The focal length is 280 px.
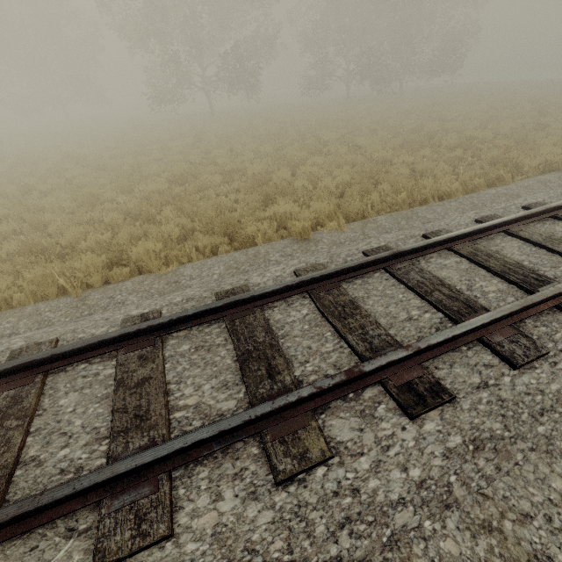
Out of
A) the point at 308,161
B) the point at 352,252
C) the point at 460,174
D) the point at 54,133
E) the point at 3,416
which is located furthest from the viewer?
the point at 54,133

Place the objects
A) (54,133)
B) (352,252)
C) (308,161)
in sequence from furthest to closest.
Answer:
1. (54,133)
2. (308,161)
3. (352,252)

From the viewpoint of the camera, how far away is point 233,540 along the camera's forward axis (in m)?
1.85

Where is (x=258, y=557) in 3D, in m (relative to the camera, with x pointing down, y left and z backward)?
(1.77, 0.14, -1.80)

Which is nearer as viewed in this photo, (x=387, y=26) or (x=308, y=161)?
(x=308, y=161)

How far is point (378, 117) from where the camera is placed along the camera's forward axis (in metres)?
19.0

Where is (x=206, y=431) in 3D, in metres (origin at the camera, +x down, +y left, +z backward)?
(1.18, 0.58, -2.21)

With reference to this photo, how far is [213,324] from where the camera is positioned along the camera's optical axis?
353 cm

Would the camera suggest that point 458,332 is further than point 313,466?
Yes

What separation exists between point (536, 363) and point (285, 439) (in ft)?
8.35

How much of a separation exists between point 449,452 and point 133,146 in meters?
21.7

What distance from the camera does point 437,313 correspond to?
133 inches

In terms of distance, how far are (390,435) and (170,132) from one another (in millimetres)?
23935

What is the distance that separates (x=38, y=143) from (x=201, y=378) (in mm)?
26340

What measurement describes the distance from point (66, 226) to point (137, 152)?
9491mm

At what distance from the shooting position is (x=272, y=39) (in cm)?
2556

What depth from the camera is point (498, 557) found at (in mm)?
1803

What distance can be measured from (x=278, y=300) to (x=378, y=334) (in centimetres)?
135

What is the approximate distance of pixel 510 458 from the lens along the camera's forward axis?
221 cm

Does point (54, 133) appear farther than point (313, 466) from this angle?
Yes
